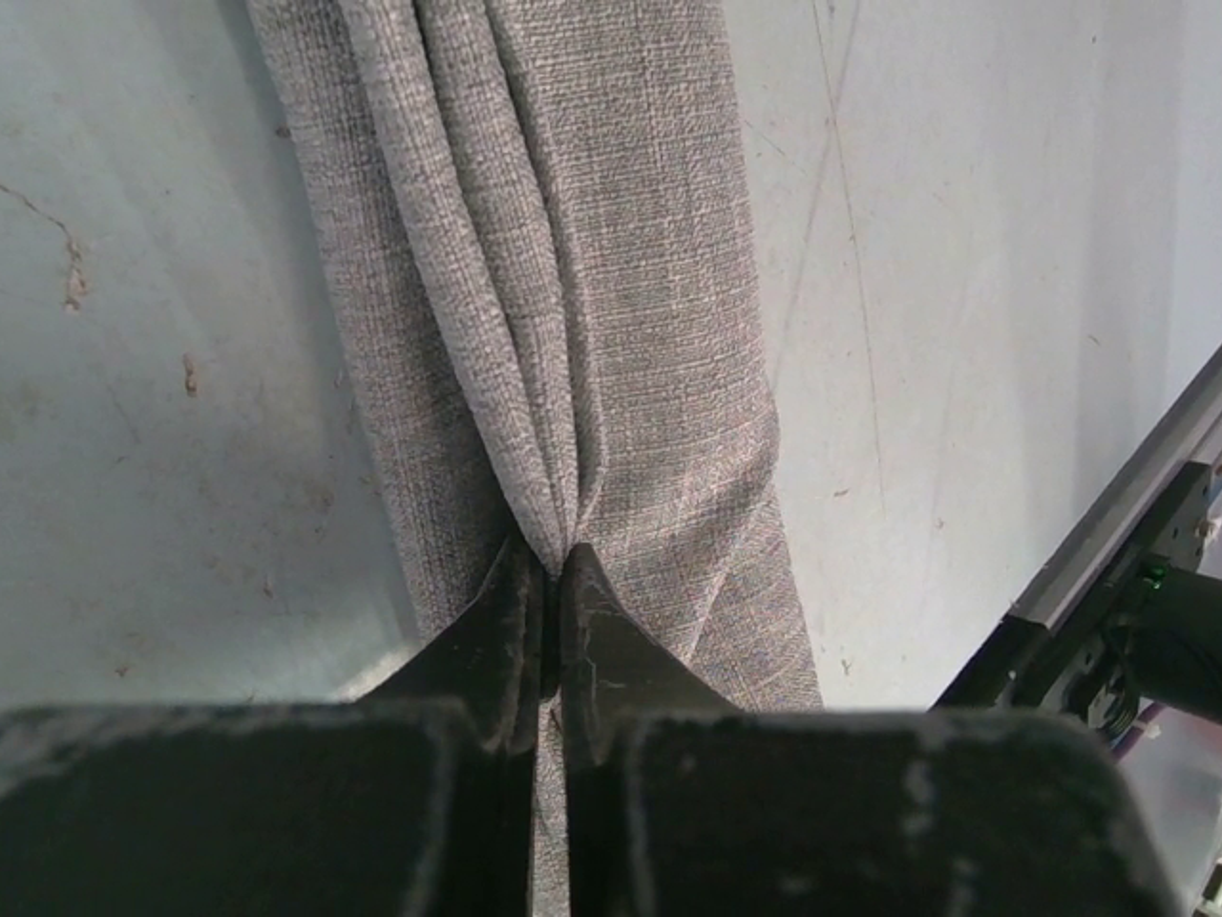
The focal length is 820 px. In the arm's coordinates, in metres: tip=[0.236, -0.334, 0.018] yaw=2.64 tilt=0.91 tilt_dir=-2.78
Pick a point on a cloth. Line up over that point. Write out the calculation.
Cloth: pixel (514, 125)
Where the gripper would land: (526, 545)
Error right in the image ≈ -0.011 m
Error up in the image ≈ 0.073 m
Image right, in the arm's axes = (cos(yaw), sin(yaw)) = (cos(2.64), sin(2.64)) = (-0.877, 0.481)
Image up, in the arm's axes = (-sin(yaw), cos(yaw)) = (-0.481, -0.877)
Move = error right * image right + error up * image up = -0.011 * (-0.877, 0.481) + 0.073 * (-0.481, -0.877) = (-0.025, -0.069) m
Target = tip + move = (0.236, -0.334) + (-0.025, -0.069) = (0.211, -0.403) m
Distance to move = sqrt((-0.025)^2 + (-0.069)^2) = 0.073 m
Lined up to begin with (within 0.02 m)? 0.073 >= 0.02, so no
